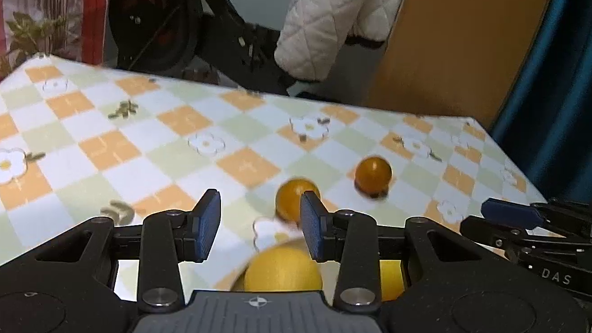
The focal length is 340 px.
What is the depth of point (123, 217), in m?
0.282
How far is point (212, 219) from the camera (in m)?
0.128
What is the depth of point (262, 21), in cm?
139.0
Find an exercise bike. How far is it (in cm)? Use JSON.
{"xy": [160, 24], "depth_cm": 121.9}
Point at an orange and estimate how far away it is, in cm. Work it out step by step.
Location: (289, 192)
Edges: (279, 216), (309, 180)
Apparent size = √((309 - 279)² + (216 - 180)²) = 47 px
Physical size ≈ 4.5 cm
Depth = focal length · physical size / apparent size = 340 · 4.5 / 47 = 32.6 cm
